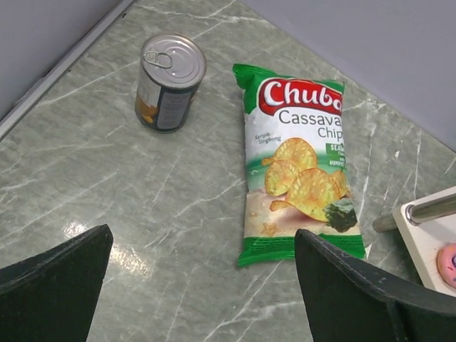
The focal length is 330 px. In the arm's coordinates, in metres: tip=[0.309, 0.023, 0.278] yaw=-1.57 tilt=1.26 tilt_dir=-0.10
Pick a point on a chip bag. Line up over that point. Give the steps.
Chip bag: pixel (300, 191)
Where the gripper would land: (138, 285)
Offset right in the image: about 0.175 m
Offset up in the image: about 0.113 m
Image right, in the arm's axes = (cos(yaw), sin(yaw)) = (cos(-1.57), sin(-1.57)) = (0.001, -1.000)
Image up, in the arm's axes = (-sin(yaw), cos(yaw)) = (1.000, 0.001)
Move = offset right * image right + offset up * image up = 0.175 * (0.001, -1.000) + 0.113 * (1.000, 0.001) = (0.113, -0.175) m
Goal = tip + move = (0.309, 0.023) + (0.113, -0.175) = (0.422, -0.152) m
Length of the move = sqrt(0.113^2 + (-0.175)^2) = 0.208 m
Already lined up (within 0.02 m)? 0.208 >= 0.02, so no
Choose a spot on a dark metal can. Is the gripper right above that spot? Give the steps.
Dark metal can: pixel (174, 63)
Where the gripper would land: (138, 285)
Offset right in the image: about 0.004 m
Offset up in the image: about 0.232 m
Image right, in the arm's axes = (cos(yaw), sin(yaw)) = (cos(-1.57), sin(-1.57)) = (0.001, -1.000)
Image up, in the arm's axes = (-sin(yaw), cos(yaw)) = (1.000, 0.001)
Move = offset right * image right + offset up * image up = 0.004 * (0.001, -1.000) + 0.232 * (1.000, 0.001) = (0.232, -0.004) m
Goal = tip + move = (0.309, 0.023) + (0.232, -0.004) = (0.541, 0.019) m
Length of the move = sqrt(0.232^2 + (-0.004)^2) = 0.232 m
Lined up (within 0.02 m)? 0.232 >= 0.02, so no
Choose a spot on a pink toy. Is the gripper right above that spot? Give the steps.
Pink toy: pixel (448, 252)
Where the gripper would land: (138, 285)
Offset right in the image: about 0.390 m
Offset up in the image: about 0.051 m
Image right, in the arm's axes = (cos(yaw), sin(yaw)) = (cos(-1.57), sin(-1.57)) = (0.001, -1.000)
Image up, in the arm's axes = (-sin(yaw), cos(yaw)) = (1.000, 0.001)
Move = offset right * image right + offset up * image up = 0.390 * (0.001, -1.000) + 0.051 * (1.000, 0.001) = (0.051, -0.390) m
Goal = tip + move = (0.309, 0.023) + (0.051, -0.390) = (0.360, -0.367) m
Length of the move = sqrt(0.051^2 + (-0.390)^2) = 0.393 m
Lined up (within 0.02 m)? 0.393 >= 0.02, so no
